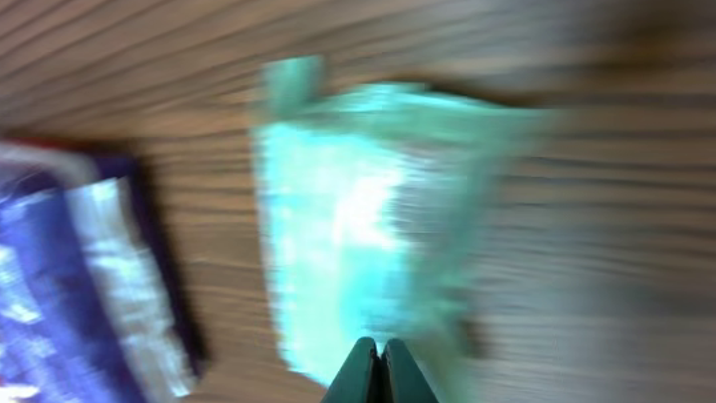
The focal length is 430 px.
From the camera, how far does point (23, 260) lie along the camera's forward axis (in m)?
0.157

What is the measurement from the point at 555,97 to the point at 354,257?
0.078 metres

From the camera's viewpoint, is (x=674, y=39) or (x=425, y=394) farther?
(x=674, y=39)

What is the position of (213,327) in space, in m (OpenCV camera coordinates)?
(-0.074, 0.065, 0.225)

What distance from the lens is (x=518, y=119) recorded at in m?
0.120

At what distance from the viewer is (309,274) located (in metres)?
0.156

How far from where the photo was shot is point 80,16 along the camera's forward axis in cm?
17.2

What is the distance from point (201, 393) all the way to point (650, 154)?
259mm

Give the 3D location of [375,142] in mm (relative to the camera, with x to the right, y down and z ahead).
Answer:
(6, -17, 127)

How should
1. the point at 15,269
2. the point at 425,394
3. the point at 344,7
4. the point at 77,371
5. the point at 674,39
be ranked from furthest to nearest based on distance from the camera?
1. the point at 77,371
2. the point at 15,269
3. the point at 344,7
4. the point at 674,39
5. the point at 425,394

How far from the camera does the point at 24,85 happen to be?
20.4 centimetres

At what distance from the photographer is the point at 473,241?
14.0 cm

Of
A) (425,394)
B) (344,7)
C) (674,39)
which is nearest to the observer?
(425,394)

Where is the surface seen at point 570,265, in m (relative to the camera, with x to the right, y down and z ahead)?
(0.067, 0.020, 0.132)

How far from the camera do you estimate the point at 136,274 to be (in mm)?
183

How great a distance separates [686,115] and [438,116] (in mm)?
62

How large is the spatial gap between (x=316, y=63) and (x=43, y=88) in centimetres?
14.2

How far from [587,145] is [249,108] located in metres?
0.111

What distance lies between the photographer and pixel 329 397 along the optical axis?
6.7 centimetres

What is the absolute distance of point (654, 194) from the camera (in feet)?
0.372

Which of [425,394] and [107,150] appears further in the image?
[107,150]

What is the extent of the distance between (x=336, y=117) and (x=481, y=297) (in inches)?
3.13

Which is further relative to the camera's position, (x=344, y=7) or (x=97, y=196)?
(x=97, y=196)
